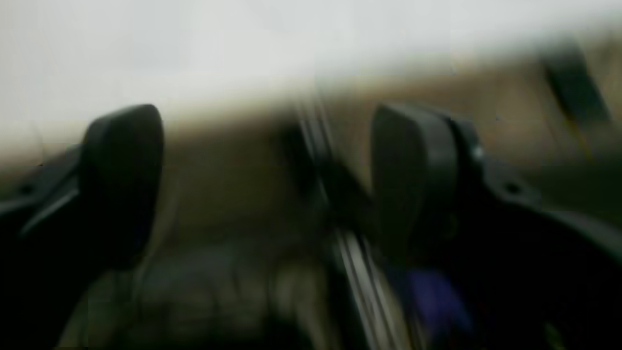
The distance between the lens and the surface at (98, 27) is 155 millimeters.
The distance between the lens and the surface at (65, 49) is 152 millimeters.
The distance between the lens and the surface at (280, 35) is 163 millimeters.
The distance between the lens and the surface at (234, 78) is 158 millimeters.
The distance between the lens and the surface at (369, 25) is 167 millimeters.
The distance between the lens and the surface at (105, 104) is 152 millimeters.
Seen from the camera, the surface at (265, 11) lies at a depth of 165 millimeters.
